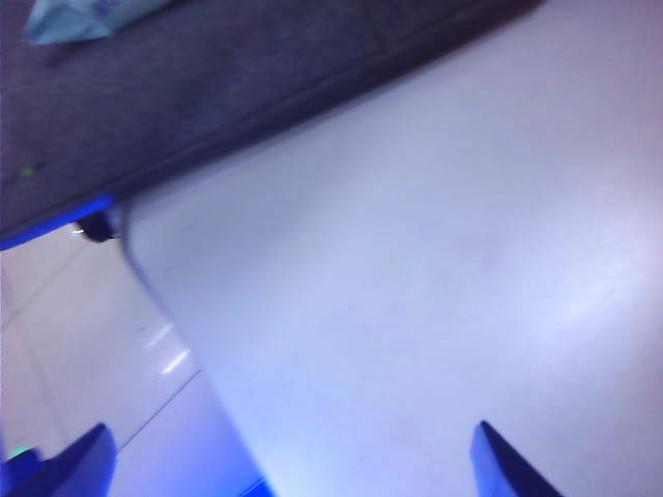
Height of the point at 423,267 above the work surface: 0.0cm
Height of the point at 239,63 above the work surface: 2.4cm
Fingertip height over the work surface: 12.6cm
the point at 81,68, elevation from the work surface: 3.4cm
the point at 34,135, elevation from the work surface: 3.5cm
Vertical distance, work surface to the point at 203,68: 2.5cm
